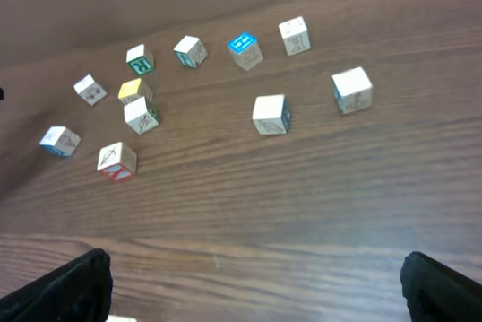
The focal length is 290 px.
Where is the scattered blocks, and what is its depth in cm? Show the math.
Location: (271, 114)
Endpoints: (271, 95), (271, 134)
Apparent size = 134 - 95 = 39 px
Real size ≈ 4.1 cm
Distance = focal length * real size / apparent size = 290 * 4.1 / 39 = 30.5 cm
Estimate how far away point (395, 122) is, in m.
0.275
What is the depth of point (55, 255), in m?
0.318
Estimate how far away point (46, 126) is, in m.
0.470
